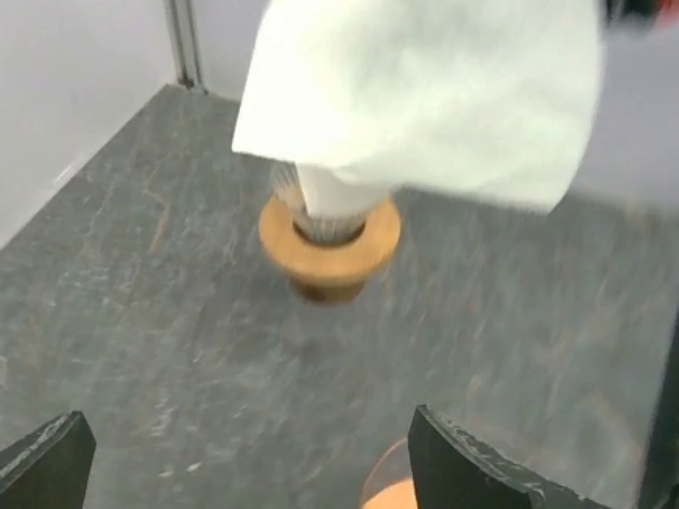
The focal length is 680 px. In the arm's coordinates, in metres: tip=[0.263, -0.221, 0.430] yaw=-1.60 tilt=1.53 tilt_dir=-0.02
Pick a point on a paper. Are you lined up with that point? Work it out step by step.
Paper: pixel (427, 75)
Where the gripper would land, going straight down: below the image
Offset right in the image: about 0.056 m
Offset up in the image: about 0.115 m
Image right, in the arm's axes = (cos(yaw), sin(yaw)) = (cos(-1.60), sin(-1.60)) = (-0.029, -1.000)
Image up, in the arm's axes = (-sin(yaw), cos(yaw)) = (1.000, -0.029)
Move = offset right * image right + offset up * image up = 0.056 * (-0.029, -1.000) + 0.115 * (1.000, -0.029) = (0.113, -0.059) m
Goal = tip + move = (0.263, -0.221) + (0.113, -0.059) = (0.376, -0.280) m
Distance to move = sqrt(0.113^2 + (-0.059)^2) = 0.127 m
Lined up (within 0.02 m)? 0.127 >= 0.02, so no
